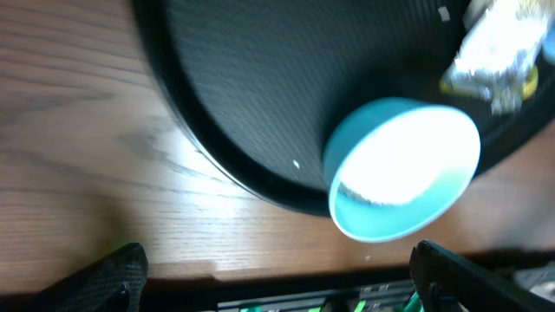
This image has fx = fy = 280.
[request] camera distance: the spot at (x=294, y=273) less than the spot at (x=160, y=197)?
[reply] No
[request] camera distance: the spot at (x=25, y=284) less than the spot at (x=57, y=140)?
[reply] No
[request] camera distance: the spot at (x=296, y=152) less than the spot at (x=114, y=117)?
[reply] No
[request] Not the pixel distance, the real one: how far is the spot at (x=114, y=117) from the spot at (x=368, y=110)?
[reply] 172 millimeters
